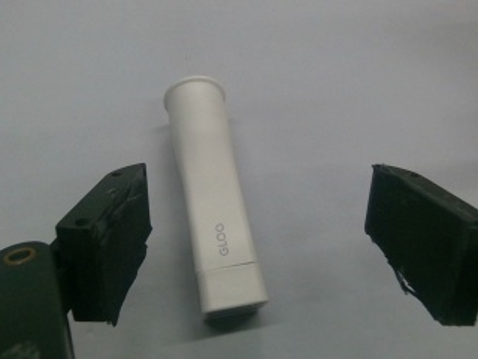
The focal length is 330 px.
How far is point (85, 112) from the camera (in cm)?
15.4
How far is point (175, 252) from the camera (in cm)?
12.0
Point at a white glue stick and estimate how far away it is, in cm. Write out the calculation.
Pixel: (212, 219)
Opposite edges: (188, 200), (240, 191)
Size in pixels = √((240 − 188)² + (200 − 191)²) = 53 px
Physical size ≈ 1.8 cm
Distance from the camera = focal length × physical size ÷ size in pixels = 330 × 1.8 ÷ 53 = 11.2 cm
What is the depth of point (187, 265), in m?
0.118
